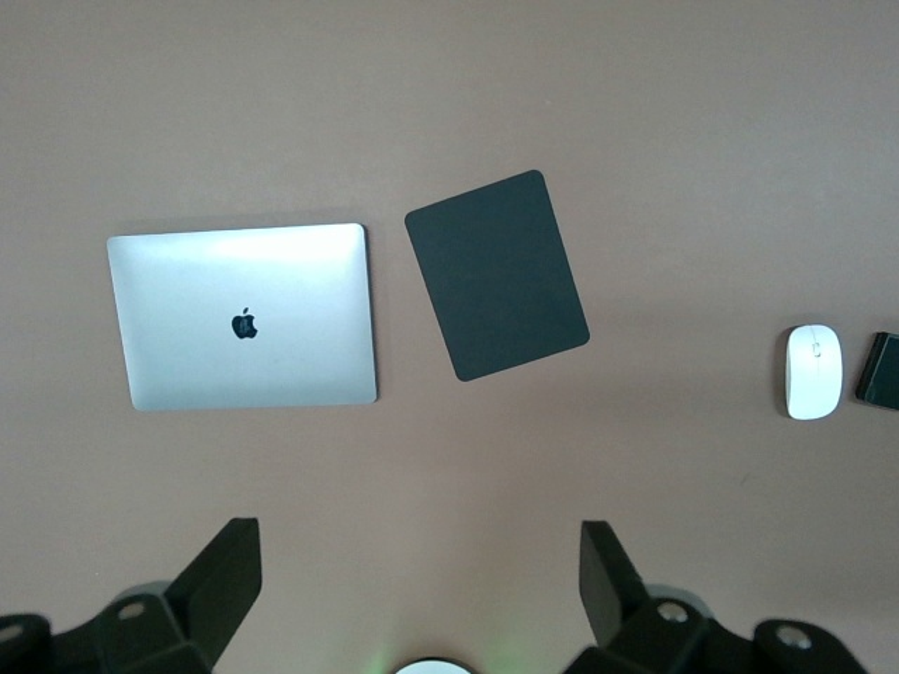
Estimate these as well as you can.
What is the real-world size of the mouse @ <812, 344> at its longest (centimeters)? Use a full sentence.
The longest visible dimension of the mouse @ <812, 344> is 11.1 centimeters.
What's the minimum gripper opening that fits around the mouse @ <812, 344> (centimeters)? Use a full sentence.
In reality, the mouse @ <812, 344> is 6.2 centimeters wide.
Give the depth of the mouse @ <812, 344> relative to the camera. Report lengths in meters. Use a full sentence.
The mouse @ <812, 344> appears at a camera distance of 0.616 meters.
